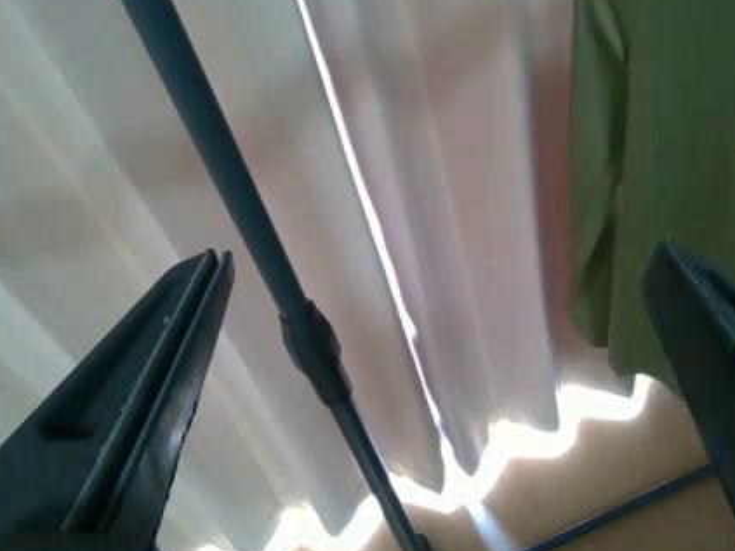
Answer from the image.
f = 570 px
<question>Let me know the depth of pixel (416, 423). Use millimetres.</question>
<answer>Roughly 808 millimetres from the viewpoint.</answer>
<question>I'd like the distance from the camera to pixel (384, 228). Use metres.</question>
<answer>It's roughly 0.59 metres from the lens.</answer>
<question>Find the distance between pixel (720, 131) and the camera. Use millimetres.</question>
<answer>Depth: 377 millimetres.</answer>
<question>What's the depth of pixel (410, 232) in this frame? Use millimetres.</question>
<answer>That's 608 millimetres.</answer>
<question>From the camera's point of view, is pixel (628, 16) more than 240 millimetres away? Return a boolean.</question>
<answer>true</answer>
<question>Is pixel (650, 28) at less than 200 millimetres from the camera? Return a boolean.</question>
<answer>false</answer>
